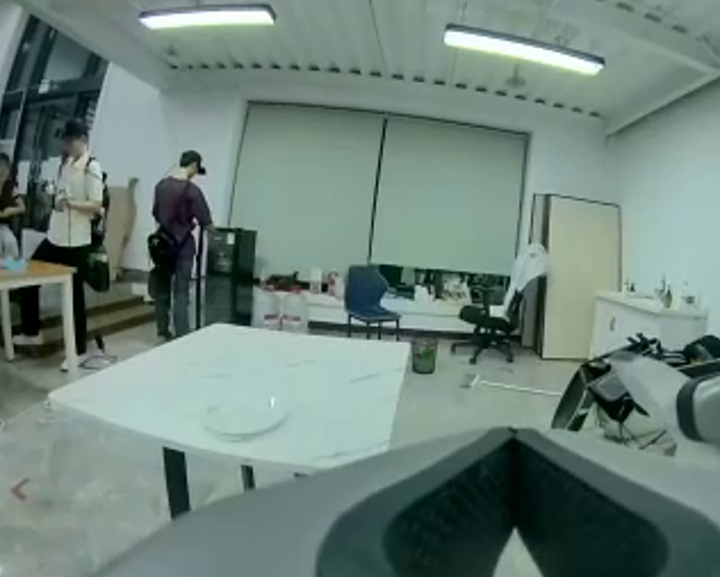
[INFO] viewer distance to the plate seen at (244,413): 70.8 cm
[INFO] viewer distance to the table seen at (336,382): 88.9 cm
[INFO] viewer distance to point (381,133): 395.5 cm
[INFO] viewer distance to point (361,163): 405.7 cm
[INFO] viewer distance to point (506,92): 329.0 cm
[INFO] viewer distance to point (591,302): 303.6 cm
